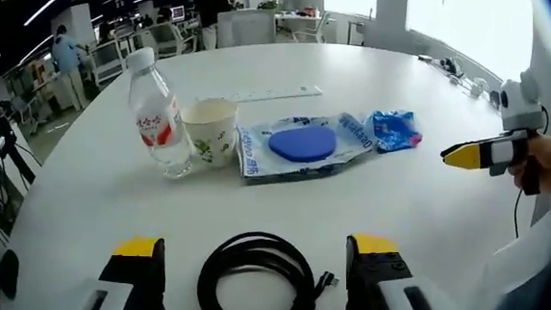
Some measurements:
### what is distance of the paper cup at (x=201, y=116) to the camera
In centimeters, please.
25.9 centimeters

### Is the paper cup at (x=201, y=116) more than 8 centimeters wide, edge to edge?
no

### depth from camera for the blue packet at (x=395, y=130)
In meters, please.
0.319 meters

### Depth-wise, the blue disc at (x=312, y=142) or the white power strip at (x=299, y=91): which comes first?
the blue disc

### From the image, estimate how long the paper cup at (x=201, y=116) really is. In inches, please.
3.5 inches

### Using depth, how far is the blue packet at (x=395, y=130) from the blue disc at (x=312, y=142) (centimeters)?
18.4 centimeters

